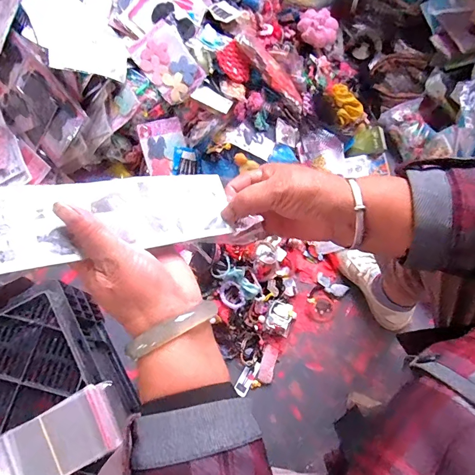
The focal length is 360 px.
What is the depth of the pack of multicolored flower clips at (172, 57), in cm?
74.2
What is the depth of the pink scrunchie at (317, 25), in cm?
89.3
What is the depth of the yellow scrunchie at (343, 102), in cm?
81.8
